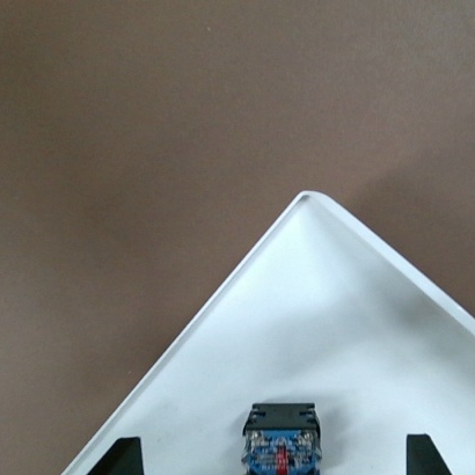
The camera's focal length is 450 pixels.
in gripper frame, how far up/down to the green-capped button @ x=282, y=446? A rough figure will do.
You'd move 2 centimeters down.
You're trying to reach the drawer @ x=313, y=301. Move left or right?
Looks like right.
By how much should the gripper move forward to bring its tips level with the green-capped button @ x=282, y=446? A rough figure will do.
Around 4 centimeters forward.
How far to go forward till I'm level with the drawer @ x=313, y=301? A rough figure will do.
Approx. 6 centimeters.
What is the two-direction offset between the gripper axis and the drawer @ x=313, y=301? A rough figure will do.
You'd move 2 centimeters right and 4 centimeters up.
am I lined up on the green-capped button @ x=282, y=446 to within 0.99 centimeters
nope
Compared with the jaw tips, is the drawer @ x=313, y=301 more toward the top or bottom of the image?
The drawer @ x=313, y=301 is closer to the top edge than the jaw tips.
